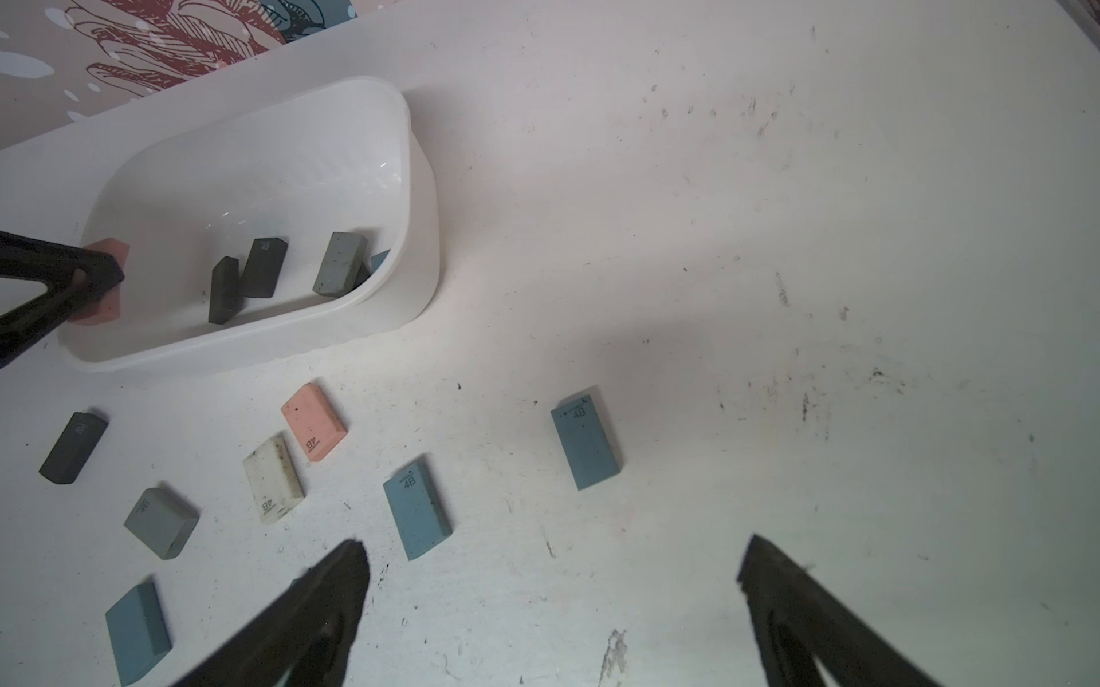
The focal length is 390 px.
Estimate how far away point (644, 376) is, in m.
0.230
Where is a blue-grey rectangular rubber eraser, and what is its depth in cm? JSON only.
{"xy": [590, 456], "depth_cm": 21.3}
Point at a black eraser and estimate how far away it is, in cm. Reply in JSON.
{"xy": [269, 249], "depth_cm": 30.2}
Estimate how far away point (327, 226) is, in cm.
31.0
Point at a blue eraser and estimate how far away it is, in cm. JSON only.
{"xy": [135, 621], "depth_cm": 23.6}
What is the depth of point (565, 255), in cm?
26.4
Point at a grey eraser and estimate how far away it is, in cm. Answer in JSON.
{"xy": [162, 521], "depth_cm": 25.3}
